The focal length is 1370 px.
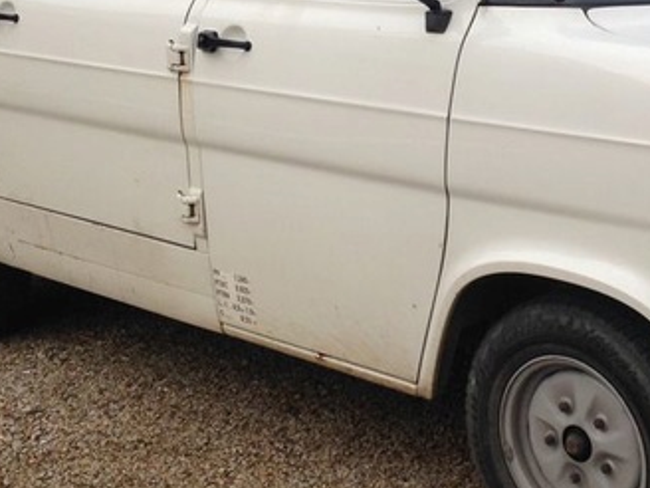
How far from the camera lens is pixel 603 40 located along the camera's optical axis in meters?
3.17

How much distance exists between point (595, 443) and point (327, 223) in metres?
0.98

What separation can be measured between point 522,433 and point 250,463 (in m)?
1.16

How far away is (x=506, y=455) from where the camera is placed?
12.0ft

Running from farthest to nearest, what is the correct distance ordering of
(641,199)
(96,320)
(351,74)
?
1. (96,320)
2. (351,74)
3. (641,199)

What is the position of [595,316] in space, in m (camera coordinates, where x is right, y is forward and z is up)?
(0.65, 3.31, -0.18)

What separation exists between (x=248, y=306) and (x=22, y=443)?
1.06 m

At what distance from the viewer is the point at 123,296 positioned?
4741 millimetres

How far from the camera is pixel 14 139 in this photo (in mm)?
4979

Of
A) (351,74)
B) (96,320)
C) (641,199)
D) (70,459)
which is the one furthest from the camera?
(96,320)

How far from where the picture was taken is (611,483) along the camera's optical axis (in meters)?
3.46

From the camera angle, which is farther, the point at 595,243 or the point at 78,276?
the point at 78,276

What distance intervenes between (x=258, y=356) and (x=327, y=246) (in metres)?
1.58

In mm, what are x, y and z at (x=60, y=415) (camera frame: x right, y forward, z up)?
(-915, 5023, -591)

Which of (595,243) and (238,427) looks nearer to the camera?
(595,243)

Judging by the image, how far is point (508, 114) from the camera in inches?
131

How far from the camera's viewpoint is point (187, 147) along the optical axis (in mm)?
4260

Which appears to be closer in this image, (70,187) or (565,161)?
(565,161)

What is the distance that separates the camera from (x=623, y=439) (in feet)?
11.1

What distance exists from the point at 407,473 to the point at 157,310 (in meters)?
1.00

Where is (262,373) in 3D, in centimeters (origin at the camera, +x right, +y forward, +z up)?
(-23, 522, -48)

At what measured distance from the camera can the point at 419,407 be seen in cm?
480

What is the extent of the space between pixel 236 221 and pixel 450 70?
38.9 inches
